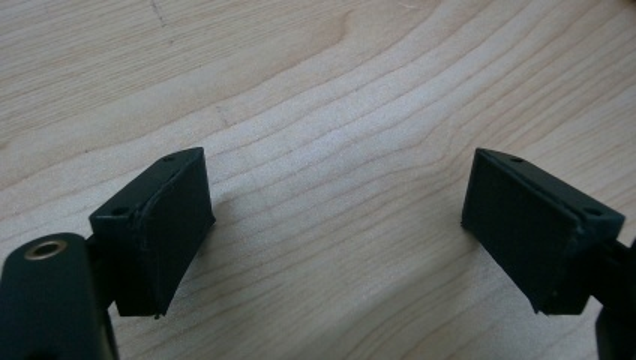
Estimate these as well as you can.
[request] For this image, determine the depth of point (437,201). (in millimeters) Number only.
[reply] 107
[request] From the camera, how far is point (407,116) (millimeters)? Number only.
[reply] 120
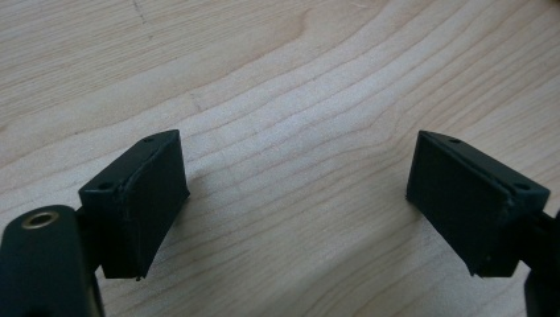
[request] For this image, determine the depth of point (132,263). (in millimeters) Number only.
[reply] 69
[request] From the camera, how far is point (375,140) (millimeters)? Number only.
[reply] 113
